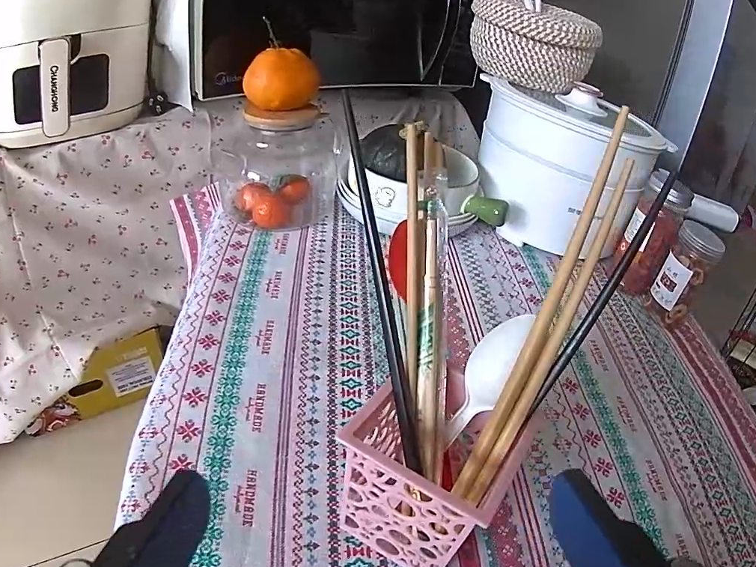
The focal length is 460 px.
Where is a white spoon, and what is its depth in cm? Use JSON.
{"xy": [491, 364], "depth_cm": 21.7}
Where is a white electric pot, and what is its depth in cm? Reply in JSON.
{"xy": [545, 144], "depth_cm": 43.1}
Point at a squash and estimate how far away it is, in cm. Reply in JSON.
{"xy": [283, 80], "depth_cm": 39.5}
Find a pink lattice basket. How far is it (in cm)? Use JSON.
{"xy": [420, 540], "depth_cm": 22.2}
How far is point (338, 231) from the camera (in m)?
0.50
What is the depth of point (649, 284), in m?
0.48
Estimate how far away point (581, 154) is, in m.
0.42
